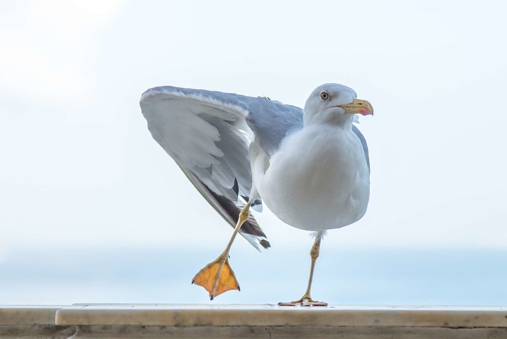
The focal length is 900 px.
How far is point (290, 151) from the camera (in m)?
1.07
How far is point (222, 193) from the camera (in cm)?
140.7
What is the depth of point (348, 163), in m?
1.04
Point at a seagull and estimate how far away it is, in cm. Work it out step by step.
Position in the image: (267, 162)
Opposite edges: (147, 125), (368, 195)
Span in pixels = sqrt((368 - 147)^2 + (195 - 125)^2) = 232 px
Real span: about 30.0 cm
Distance from the camera = focal length * real span / span in pixels = 900 * 30.0 / 232 = 116.4 cm
